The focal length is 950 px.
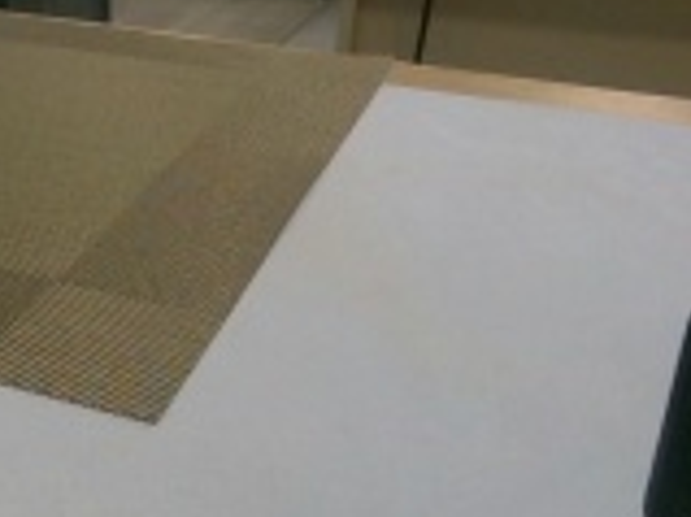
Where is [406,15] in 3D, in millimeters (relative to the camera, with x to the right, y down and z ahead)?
(83, -376, 1587)

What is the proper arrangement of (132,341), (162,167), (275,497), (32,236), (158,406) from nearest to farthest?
1. (275,497)
2. (158,406)
3. (132,341)
4. (32,236)
5. (162,167)

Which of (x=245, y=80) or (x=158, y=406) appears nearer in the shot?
(x=158, y=406)

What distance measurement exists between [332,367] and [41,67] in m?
0.26

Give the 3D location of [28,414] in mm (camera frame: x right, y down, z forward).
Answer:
(-74, 36, 212)

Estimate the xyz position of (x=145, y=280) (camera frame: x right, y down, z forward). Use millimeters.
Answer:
(-58, 6, 274)

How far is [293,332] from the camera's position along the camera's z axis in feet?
0.85

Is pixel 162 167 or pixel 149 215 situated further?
pixel 162 167

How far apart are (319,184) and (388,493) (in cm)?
16.1

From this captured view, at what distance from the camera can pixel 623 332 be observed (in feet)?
0.91

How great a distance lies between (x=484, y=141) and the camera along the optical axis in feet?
1.30

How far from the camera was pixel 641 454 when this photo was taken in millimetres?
231

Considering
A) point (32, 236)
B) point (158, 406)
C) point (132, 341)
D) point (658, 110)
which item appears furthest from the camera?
point (658, 110)

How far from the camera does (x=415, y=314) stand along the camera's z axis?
0.899 feet

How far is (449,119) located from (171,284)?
180 mm

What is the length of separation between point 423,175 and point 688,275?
0.10m

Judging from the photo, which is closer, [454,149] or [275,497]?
[275,497]

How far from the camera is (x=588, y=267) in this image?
311mm

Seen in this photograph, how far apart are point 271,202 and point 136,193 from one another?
0.05m

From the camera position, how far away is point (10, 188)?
1.042ft

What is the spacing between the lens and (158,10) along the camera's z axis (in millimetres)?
3195

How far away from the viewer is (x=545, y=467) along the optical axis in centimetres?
22.2

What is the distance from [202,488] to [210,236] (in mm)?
118
